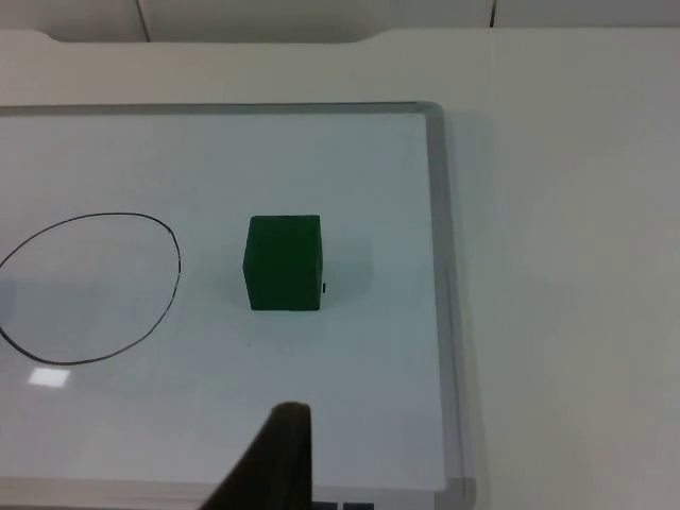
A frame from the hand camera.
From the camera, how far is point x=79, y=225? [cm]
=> roughly 53.0 cm
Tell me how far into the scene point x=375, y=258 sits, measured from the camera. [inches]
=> roughly 19.2 in
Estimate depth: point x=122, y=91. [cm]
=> roughly 65.7 cm
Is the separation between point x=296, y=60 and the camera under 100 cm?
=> yes
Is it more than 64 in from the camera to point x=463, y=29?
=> no
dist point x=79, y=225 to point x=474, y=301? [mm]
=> roughly 320 mm
